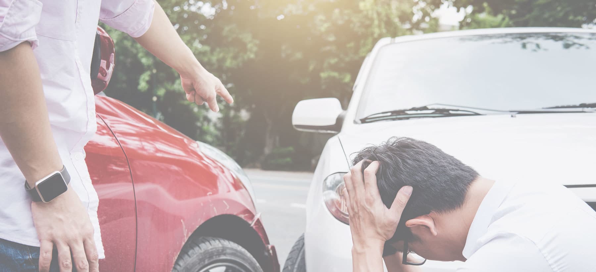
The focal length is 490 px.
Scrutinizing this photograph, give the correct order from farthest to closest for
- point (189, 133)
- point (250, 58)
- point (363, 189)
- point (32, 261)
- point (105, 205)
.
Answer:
point (189, 133)
point (250, 58)
point (105, 205)
point (363, 189)
point (32, 261)

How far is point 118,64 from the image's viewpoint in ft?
75.4

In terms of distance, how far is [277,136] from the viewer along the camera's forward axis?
2334cm

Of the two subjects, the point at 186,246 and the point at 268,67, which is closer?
the point at 186,246

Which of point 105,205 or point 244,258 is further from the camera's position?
point 244,258

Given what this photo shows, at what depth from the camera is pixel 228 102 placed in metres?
2.01

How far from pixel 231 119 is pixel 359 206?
25131 millimetres

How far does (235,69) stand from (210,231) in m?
19.6

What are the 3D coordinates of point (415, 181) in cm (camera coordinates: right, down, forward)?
(30, 12, 128)

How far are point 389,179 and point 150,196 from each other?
1083mm

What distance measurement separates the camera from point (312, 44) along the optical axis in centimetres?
1988

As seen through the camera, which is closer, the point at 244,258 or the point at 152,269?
the point at 152,269

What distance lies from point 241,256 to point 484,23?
16246 mm

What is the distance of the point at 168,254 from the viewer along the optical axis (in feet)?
6.74

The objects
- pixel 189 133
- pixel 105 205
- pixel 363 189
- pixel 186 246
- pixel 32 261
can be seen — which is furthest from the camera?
pixel 189 133

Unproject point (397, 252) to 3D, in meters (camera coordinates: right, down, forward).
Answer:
(0.30, 0.36, 1.52)

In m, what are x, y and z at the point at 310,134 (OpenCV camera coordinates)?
(0.66, -0.07, 25.72)

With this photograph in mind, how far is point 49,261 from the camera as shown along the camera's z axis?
1.07 metres

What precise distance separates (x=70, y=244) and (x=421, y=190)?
846mm

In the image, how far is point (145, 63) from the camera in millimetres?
21031

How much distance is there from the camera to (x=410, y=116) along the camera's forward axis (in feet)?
8.30

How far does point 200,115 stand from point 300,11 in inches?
408

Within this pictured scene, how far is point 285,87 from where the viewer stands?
2156cm
